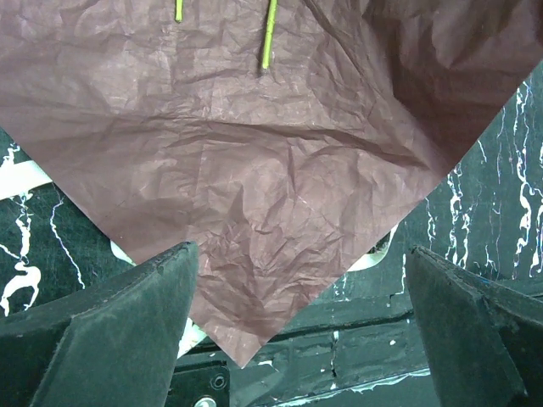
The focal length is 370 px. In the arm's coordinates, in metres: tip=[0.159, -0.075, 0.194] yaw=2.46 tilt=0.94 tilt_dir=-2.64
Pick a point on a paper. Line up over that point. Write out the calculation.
Paper: pixel (273, 165)
Where the gripper would land: (203, 222)
Error right in the picture ≈ 0.064 m
Error up in the picture ≈ 0.050 m
Picture right, in the arm's axes = (cos(yaw), sin(yaw)) = (cos(2.46), sin(2.46)) = (-0.777, 0.630)
Picture up, in the arm's axes = (-sin(yaw), cos(yaw)) = (-0.630, -0.777)
Move = error right · picture right + error up · picture up = 0.064 · (-0.777, 0.630) + 0.050 · (-0.630, -0.777) = (-0.081, 0.001) m
New position = tip + move = (0.159, -0.075) + (-0.081, 0.001) = (0.078, -0.074) m
Distance to move = √((-0.081)² + 0.001²) = 0.081 m
Lined up to begin with (within 0.02 m)? 0.081 ≥ 0.02, so no
